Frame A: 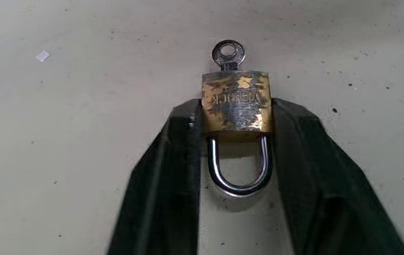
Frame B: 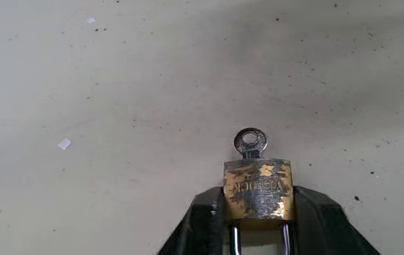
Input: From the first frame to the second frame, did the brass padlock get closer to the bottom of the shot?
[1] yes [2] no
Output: 1
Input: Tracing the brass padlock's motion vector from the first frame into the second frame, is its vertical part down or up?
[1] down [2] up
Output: 1
